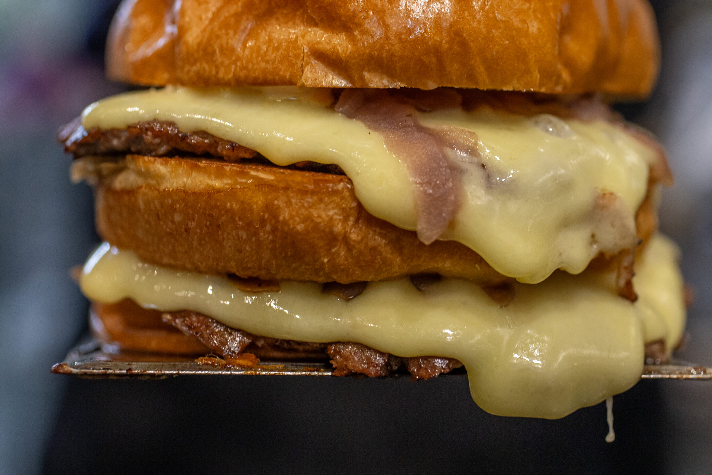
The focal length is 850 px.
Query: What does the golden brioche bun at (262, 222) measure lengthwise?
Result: 11.2 centimeters
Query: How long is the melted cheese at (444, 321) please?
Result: 11.6 centimeters
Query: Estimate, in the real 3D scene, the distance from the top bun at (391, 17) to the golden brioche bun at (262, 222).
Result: 4.6 centimeters
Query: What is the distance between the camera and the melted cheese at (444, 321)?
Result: 16.5 centimeters
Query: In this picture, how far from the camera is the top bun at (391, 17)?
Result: 16.1 centimeters
